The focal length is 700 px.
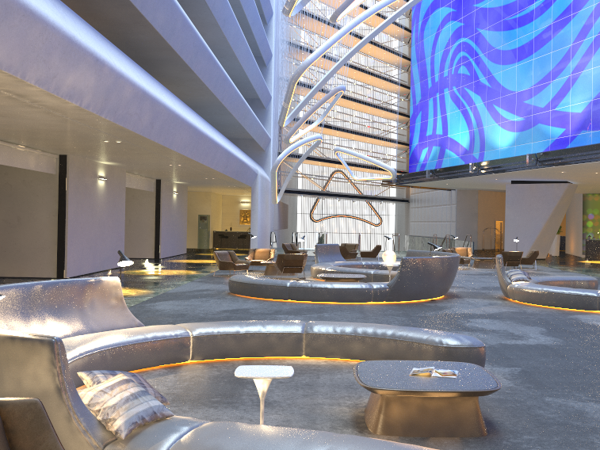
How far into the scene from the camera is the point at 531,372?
25.9ft

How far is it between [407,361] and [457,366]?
0.47 metres

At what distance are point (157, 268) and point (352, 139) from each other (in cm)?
3675

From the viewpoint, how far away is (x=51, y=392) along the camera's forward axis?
406 centimetres

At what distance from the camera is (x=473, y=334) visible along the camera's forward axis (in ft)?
34.9

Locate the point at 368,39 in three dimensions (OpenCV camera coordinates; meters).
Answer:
(3.09, -8.32, 31.30)

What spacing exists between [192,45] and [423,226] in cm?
4159

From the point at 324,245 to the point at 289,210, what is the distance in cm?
4070

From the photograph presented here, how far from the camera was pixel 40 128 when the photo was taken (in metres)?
14.3

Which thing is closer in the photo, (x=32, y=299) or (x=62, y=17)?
(x=32, y=299)

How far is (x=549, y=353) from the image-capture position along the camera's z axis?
29.9 ft

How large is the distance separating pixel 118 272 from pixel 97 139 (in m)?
7.33

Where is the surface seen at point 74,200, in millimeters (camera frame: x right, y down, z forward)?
(-6383, -708, 20224)

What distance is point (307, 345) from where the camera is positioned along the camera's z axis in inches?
333

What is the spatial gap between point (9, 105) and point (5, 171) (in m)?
9.11

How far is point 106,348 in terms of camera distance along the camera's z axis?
7.25m

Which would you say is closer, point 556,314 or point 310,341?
point 310,341

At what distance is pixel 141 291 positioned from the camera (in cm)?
1651

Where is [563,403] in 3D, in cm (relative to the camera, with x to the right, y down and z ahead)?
(248, 169, 652)

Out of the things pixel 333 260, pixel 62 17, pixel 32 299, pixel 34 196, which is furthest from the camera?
pixel 333 260

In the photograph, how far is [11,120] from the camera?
1314 cm

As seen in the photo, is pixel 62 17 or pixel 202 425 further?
pixel 62 17

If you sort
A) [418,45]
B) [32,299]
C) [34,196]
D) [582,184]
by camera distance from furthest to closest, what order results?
[418,45], [582,184], [34,196], [32,299]
